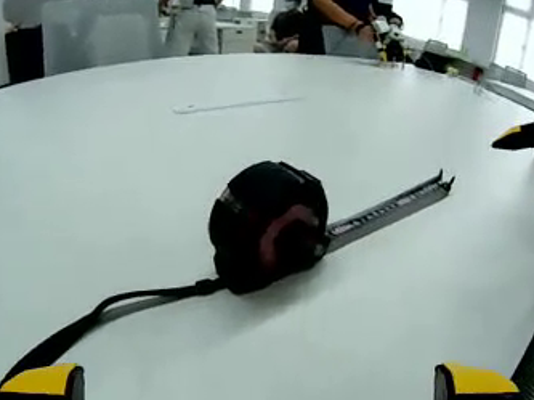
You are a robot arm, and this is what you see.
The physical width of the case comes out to 8.4 cm.
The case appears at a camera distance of 20.7 cm.
